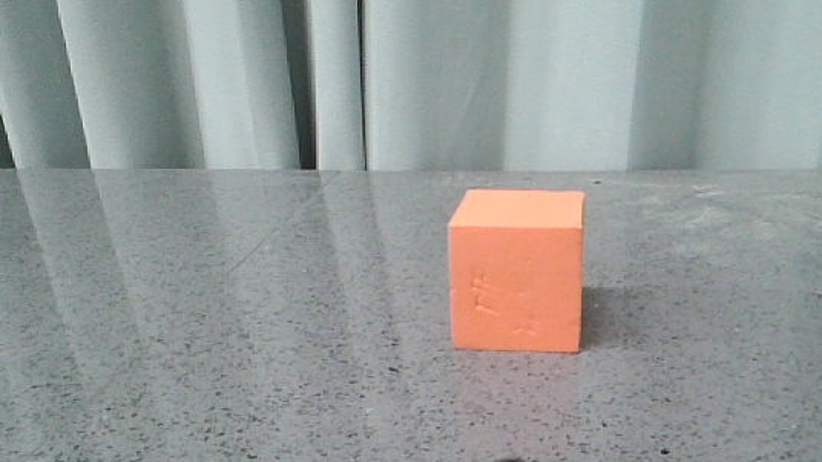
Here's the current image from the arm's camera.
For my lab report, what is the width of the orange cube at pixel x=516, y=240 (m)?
about 0.059 meters

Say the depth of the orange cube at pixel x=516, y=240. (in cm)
about 33.1 centimeters

